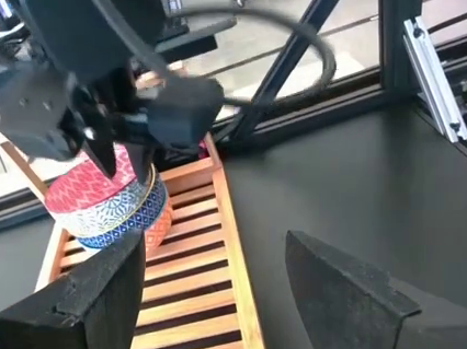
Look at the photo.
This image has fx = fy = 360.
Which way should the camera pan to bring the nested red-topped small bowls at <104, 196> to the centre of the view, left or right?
left
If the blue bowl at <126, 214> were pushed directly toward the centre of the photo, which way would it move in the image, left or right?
right
